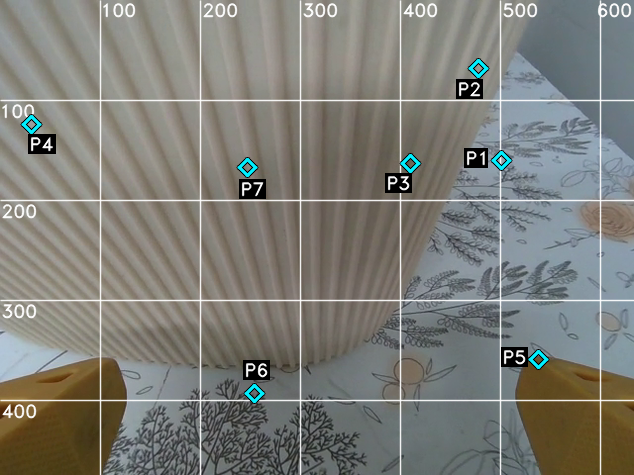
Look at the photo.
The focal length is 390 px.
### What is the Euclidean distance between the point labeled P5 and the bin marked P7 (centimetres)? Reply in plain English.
Somewhere around 7.7 cm.

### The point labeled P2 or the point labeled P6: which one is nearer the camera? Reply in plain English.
The point labeled P2 is in front.

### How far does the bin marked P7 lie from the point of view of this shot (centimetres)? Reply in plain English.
Around 7.6 cm.

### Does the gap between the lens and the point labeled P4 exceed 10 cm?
No.

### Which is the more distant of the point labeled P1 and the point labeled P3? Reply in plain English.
I think the point labeled P1.

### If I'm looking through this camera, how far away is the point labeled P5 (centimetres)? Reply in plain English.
The point labeled P5 sits about 8.8 cm away.

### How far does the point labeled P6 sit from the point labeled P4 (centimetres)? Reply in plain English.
They're about 11.5 cm apart.

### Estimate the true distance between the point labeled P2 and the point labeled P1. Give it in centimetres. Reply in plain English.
About 18.0 cm, straight-line.

